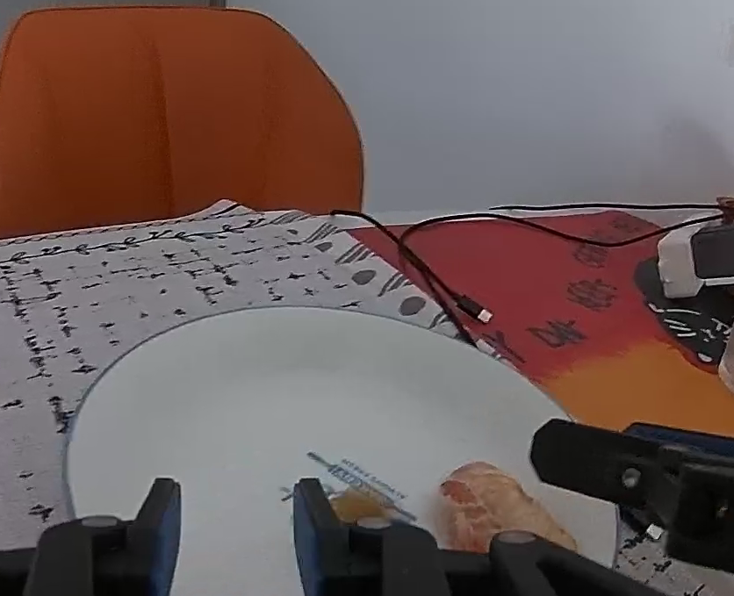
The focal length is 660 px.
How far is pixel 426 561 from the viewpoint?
89 millimetres

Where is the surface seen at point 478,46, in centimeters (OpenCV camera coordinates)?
(19.2, -40.3, 99.6)

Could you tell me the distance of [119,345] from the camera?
31.9 centimetres

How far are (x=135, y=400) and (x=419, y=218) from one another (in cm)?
40.7

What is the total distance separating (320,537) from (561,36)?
3.017 ft

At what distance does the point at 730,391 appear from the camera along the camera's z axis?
42.7cm

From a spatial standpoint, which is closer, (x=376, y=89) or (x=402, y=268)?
(x=402, y=268)

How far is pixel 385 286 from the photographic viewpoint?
16.85 inches

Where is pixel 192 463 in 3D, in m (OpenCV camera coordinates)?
(-0.068, 0.065, 0.245)

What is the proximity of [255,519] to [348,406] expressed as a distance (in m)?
0.081

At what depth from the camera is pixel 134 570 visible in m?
0.088

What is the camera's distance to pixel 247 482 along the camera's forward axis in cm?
25.0

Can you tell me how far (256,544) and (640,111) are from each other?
2.550 feet

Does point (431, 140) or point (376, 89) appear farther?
point (376, 89)

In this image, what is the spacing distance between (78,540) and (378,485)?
0.190 metres

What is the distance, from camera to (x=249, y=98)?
77.3 centimetres

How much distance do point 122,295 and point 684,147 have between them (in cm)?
70.2

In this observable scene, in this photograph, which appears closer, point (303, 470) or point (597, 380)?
point (303, 470)

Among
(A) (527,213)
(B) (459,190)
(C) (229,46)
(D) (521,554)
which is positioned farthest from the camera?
(B) (459,190)

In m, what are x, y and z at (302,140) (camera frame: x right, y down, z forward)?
(-0.076, -0.195, 0.791)

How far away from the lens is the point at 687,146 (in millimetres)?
746

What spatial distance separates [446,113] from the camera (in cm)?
108.5

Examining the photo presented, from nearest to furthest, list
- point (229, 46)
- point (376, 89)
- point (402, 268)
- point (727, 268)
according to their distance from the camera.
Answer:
point (402, 268)
point (727, 268)
point (229, 46)
point (376, 89)
